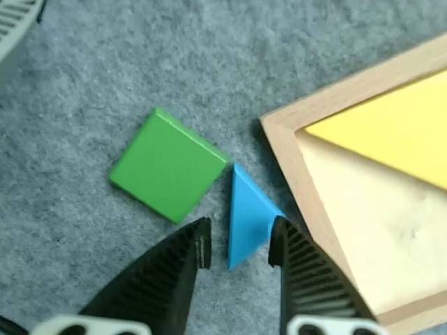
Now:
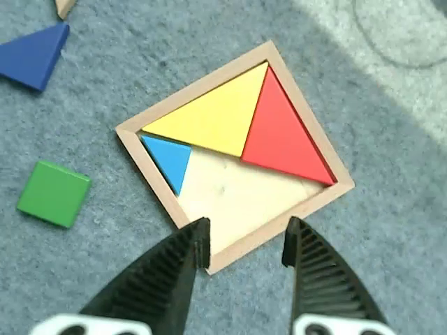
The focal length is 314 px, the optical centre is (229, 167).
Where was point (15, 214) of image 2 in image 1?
[99, 181]
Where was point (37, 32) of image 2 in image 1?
out of view
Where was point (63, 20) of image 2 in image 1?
out of view
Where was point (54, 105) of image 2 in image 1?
[188, 11]
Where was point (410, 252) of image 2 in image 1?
out of view
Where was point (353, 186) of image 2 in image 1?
out of view
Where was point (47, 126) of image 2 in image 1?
[170, 49]
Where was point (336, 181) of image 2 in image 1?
out of view
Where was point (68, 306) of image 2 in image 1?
hidden
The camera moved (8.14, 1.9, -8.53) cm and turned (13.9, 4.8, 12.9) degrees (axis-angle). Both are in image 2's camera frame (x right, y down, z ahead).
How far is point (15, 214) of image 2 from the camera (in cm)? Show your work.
In image 1: (99, 181)
Lens distortion: small
Corrected for the turn = (99, 181) rotated by (-13.9, -4.8, -12.9) degrees = (75, 297)
Parallax in y = 297 - 214 = 83 px
Pixels from centre = 297 - 167 = 130 px
Depth = (focal length × move down - pixels from centre × move ahead) / parallax = (314 × 1.9 - 130 × (-8.53)) / 83 = (596.6 - (-1108.9)) / 83 = 1705.5 / 83 = 20.5 cm
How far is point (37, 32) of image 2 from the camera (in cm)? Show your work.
In image 1: out of view, so can't triangulate
Depth ≈ 19.6 cm
